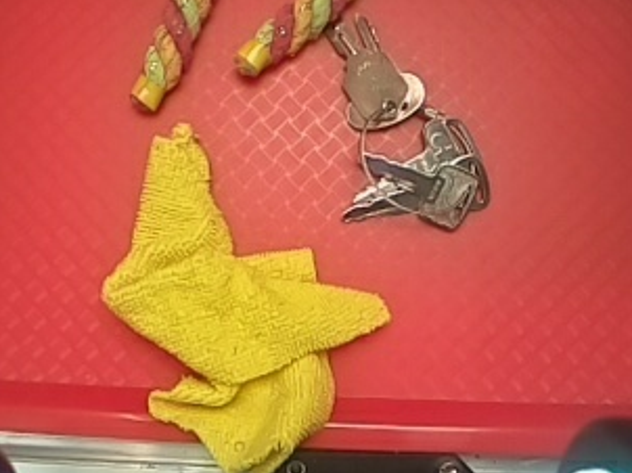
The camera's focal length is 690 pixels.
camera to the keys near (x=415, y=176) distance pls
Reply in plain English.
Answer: Maybe 30.9 cm.
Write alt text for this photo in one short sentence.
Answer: A yellow cloth, a bunch of keys and two colourful twisted pieces lie on a red textured surface.
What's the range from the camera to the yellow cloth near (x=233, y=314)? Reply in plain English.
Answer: Close to 28.5 cm.
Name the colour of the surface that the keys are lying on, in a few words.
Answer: Red
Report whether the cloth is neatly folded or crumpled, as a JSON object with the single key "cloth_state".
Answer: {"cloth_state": "crumpled"}
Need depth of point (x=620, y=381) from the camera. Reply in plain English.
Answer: Roughly 30.6 cm from the viewpoint.
